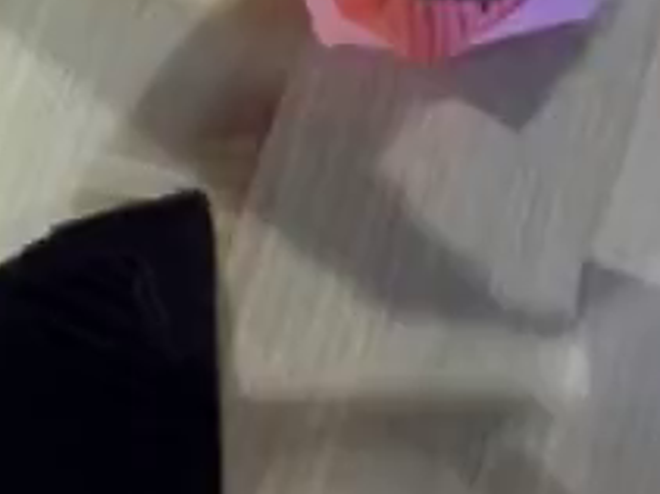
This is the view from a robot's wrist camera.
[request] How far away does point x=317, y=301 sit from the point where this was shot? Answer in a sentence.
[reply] The distance from the camera to point x=317, y=301 is 30.2 cm.
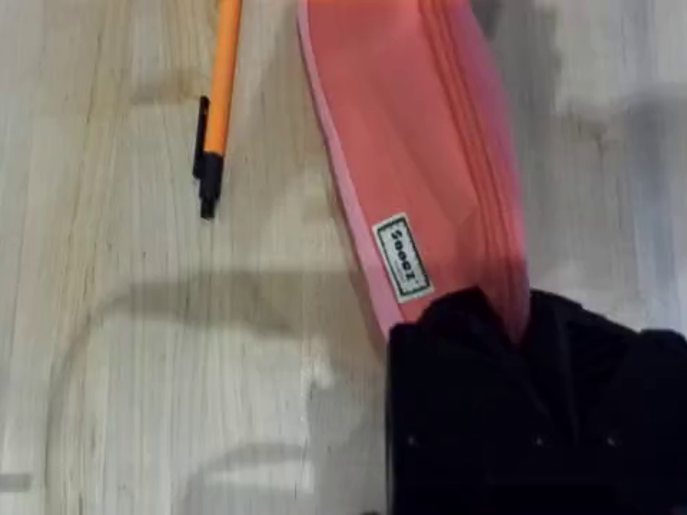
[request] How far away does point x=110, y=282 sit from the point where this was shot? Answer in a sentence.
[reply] The distance from the camera to point x=110, y=282 is 26.4 cm.
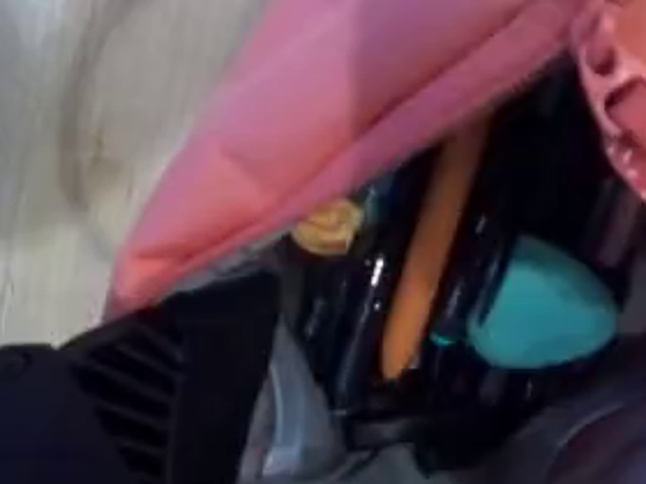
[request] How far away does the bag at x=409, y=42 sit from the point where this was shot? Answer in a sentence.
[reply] The distance from the camera to the bag at x=409, y=42 is 17.7 cm.
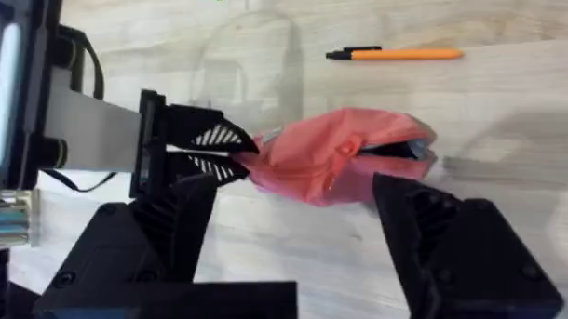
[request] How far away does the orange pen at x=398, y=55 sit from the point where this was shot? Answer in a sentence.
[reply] The distance from the camera to the orange pen at x=398, y=55 is 36.2 cm.
